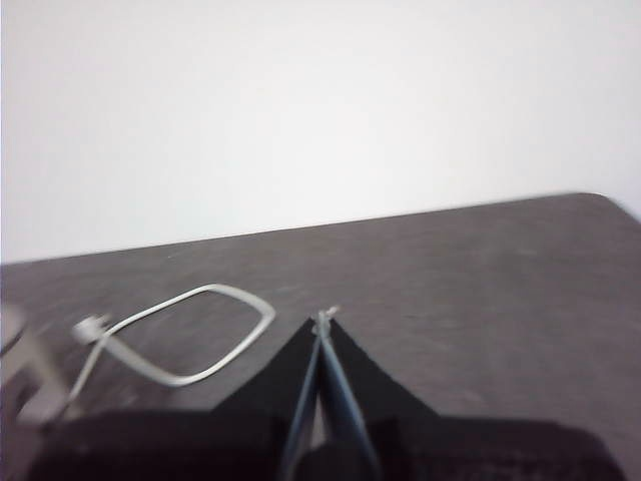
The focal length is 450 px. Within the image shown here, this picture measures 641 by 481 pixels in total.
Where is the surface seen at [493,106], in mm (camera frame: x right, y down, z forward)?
(260, -209, 716)

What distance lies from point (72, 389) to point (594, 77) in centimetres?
83.6

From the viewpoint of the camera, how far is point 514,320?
20.74 inches

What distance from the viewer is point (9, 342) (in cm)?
33.0

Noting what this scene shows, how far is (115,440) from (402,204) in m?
0.769

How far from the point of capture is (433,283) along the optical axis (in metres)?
0.613

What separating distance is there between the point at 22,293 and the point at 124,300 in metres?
0.204

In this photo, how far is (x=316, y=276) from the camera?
0.669m

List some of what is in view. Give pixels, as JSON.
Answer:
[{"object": "white power cord", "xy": [180, 335]}]

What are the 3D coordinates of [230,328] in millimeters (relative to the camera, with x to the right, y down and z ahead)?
(-127, 116, 588)

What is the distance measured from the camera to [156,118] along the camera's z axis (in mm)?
734

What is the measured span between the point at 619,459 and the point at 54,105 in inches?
33.83

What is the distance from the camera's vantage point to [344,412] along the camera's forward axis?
9.0 centimetres

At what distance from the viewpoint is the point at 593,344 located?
1.571 ft

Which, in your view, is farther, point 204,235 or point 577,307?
point 204,235

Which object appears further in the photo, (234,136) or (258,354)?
(234,136)

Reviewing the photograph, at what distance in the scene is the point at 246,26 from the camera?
666 millimetres

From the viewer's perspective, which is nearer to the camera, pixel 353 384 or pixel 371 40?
pixel 353 384
